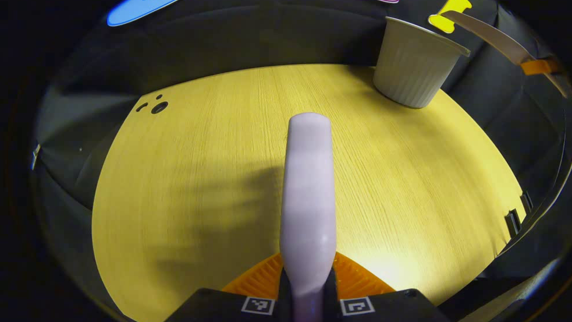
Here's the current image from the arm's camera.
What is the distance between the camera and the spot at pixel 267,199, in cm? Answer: About 23.8 cm.
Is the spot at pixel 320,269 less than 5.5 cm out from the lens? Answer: nope
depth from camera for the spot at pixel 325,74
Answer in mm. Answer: Approximately 442 mm.
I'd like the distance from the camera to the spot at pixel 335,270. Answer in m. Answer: It's 0.099 m away.
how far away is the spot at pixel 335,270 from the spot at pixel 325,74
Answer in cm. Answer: My estimate is 49.1 cm.
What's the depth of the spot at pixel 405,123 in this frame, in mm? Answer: I'd estimate 329 mm.
